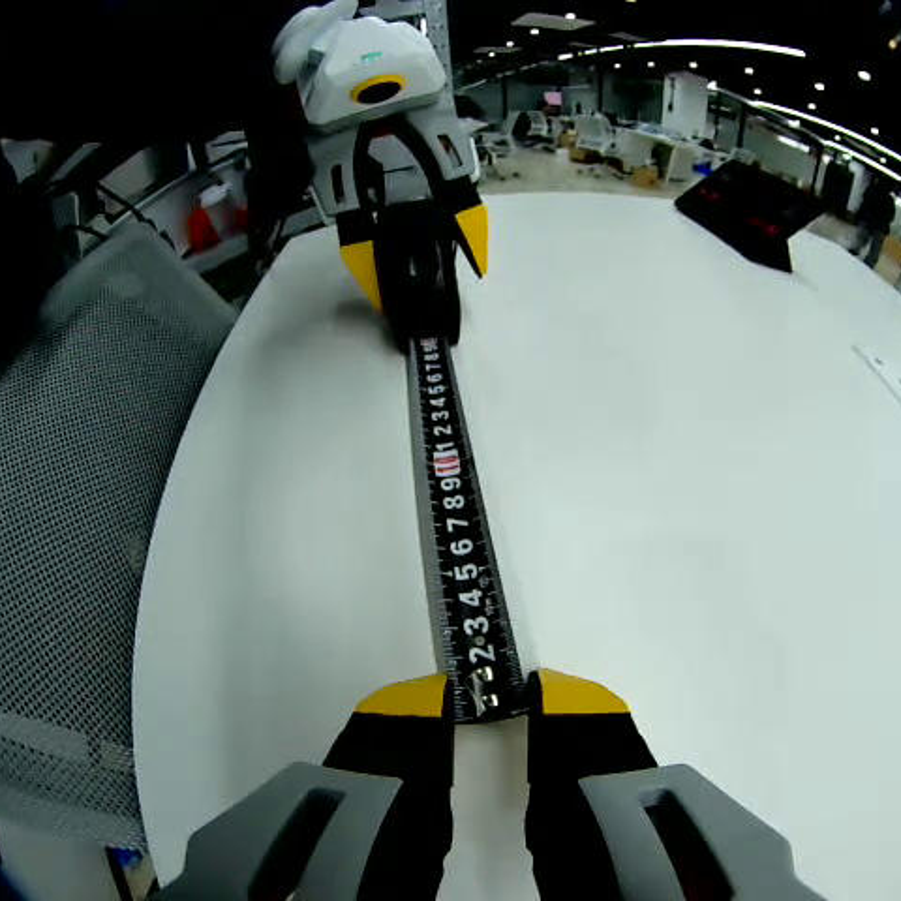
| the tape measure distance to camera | 129 mm |
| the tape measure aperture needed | 25 mm |
